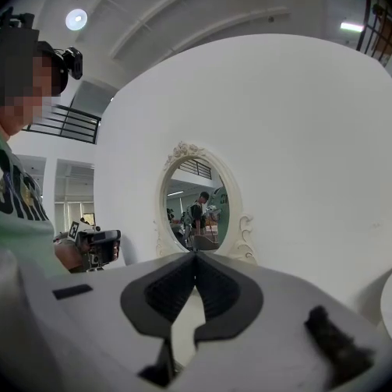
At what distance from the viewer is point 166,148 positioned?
2.465 ft

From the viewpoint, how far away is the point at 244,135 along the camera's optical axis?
49.2cm

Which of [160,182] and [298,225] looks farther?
[160,182]

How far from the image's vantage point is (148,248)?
2.817 feet

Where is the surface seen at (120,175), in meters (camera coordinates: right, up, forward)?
(-0.834, 0.223, 1.154)

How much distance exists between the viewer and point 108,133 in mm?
1598

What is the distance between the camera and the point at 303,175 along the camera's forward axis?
37.0cm

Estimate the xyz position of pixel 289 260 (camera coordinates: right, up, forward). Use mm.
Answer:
(393, -270, 382)

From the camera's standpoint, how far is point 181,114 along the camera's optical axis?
0.691 m

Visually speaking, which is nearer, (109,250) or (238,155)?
(109,250)

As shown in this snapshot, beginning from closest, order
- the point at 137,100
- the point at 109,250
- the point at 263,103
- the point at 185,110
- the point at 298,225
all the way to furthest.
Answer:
the point at 109,250 → the point at 298,225 → the point at 263,103 → the point at 185,110 → the point at 137,100

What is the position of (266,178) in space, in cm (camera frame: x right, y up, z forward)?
(29.7, 7.1, 44.7)

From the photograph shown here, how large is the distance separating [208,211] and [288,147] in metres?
0.482

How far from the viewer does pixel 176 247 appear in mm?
704

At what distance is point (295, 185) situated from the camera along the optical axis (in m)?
0.387

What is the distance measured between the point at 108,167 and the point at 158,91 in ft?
4.032

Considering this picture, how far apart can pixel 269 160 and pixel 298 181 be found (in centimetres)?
14.8

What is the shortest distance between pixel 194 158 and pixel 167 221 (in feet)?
1.461

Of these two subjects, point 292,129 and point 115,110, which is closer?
point 292,129

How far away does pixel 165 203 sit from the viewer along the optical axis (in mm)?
777

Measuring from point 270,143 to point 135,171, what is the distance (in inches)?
40.25

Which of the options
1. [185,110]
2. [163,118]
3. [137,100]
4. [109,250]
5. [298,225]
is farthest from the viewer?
[137,100]

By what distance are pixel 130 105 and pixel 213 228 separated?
1.750 meters
